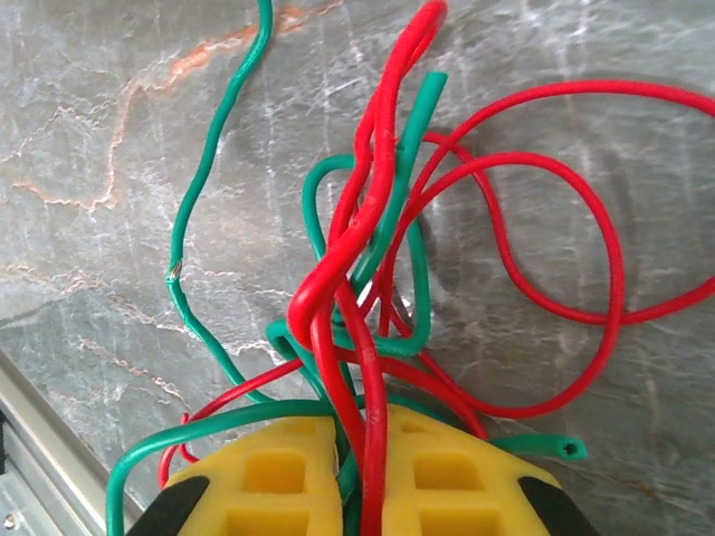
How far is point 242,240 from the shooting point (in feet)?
0.40

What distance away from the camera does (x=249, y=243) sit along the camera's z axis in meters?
0.12

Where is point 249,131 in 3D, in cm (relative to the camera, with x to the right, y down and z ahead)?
(-2.9, -3.5, 11.4)

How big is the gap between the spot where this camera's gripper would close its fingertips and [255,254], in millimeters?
55

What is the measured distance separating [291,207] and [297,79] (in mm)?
30

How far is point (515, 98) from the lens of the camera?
75mm

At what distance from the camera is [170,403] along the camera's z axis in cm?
15.7

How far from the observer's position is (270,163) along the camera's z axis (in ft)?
0.37

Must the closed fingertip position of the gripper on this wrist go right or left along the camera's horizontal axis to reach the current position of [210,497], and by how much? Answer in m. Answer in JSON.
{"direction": "left", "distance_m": 0.021}

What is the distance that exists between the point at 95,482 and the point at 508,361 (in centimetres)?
23.7

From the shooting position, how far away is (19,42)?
0.18 m

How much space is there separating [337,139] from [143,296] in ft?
0.33

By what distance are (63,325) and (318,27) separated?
0.605 ft

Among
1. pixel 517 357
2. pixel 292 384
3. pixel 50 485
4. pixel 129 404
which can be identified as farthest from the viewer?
pixel 50 485

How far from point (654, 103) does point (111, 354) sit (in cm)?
19.4

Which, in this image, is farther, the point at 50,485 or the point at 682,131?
the point at 50,485

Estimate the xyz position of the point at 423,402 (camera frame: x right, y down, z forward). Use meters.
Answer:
(0.014, 0.030, 0.095)

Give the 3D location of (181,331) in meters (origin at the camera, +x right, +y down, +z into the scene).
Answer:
(-0.060, 0.022, 0.146)

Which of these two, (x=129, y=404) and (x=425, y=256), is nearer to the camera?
(x=425, y=256)

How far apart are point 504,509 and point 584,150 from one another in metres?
0.06

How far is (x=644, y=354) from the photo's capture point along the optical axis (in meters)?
0.07

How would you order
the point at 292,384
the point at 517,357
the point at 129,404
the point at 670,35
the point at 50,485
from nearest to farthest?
1. the point at 670,35
2. the point at 517,357
3. the point at 292,384
4. the point at 129,404
5. the point at 50,485

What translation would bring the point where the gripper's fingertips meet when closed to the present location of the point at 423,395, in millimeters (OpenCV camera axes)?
(13, -7, 2)

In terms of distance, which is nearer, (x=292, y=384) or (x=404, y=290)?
(x=404, y=290)

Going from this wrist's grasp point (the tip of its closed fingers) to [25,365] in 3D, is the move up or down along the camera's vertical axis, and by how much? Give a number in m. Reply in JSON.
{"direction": "down", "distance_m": 0.021}

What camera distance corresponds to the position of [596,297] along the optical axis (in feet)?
0.24

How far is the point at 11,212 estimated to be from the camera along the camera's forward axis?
215mm
